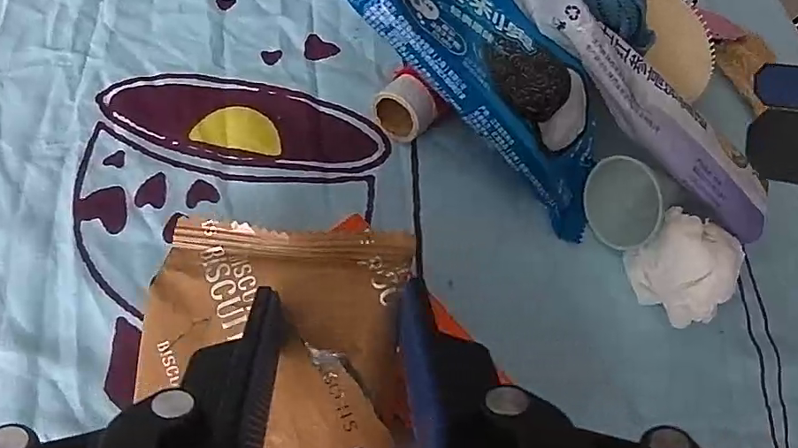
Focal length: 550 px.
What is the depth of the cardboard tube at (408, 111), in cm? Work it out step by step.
Physical span: about 2.0 cm
Endpoints: (384, 88), (426, 129)
Span in pixels = sqrt((426 - 384)^2 + (129 - 88)^2) = 59 px
Depth = focal length * physical span / span in pixels = 550 * 2.0 / 59 = 18.6 cm
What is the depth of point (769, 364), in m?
0.170
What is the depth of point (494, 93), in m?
0.168
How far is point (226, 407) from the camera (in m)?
0.079
